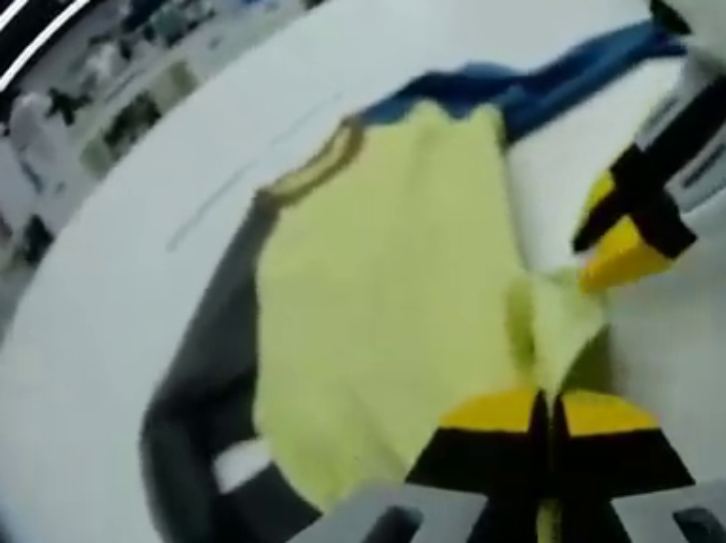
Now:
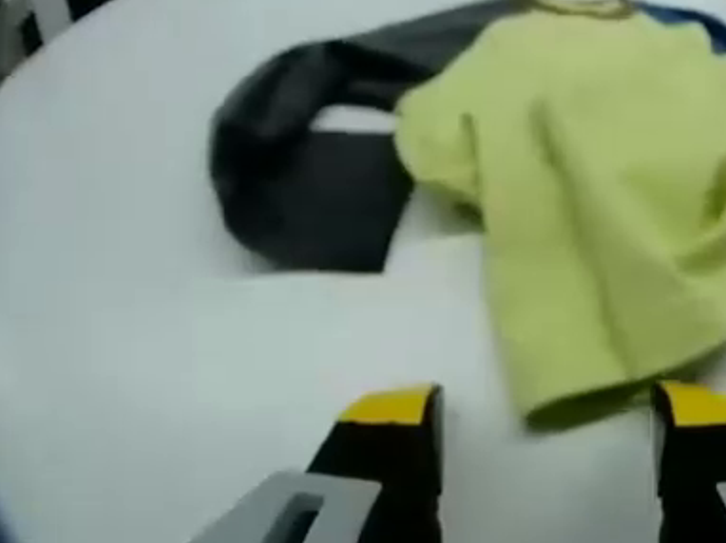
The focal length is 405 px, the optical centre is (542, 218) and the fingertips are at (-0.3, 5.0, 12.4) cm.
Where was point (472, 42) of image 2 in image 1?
[258, 298]
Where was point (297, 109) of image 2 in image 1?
[199, 487]
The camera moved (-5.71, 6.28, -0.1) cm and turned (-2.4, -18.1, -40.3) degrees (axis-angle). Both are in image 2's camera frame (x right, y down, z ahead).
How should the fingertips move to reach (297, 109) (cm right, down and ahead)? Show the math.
Match in image 1: (199, 487)
Lens distortion: too large to triangulate
Depth by eye ≈ 19.4 cm
Right of the camera ≈ -14.0 cm
Down from the camera ≈ -6.2 cm
Offset = (right, down, depth) − fingertips = (-14.0, -6.2, 19.4) − (-0.3, 5.0, 12.4) = (-13.7, -11.2, 7.0) cm
Between the fingers? no
